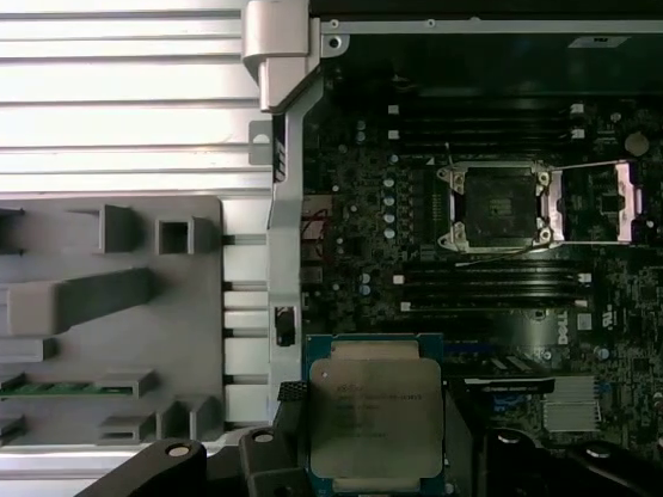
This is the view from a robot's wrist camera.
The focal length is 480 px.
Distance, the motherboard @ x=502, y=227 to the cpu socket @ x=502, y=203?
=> 2.0 centimeters.
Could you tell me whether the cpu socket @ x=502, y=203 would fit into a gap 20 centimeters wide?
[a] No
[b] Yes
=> [b]
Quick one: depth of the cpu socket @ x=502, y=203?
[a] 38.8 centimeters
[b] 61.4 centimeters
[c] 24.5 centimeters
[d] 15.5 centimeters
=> [a]
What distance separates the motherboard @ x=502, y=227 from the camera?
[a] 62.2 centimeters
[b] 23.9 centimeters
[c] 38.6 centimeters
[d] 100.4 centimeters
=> [c]
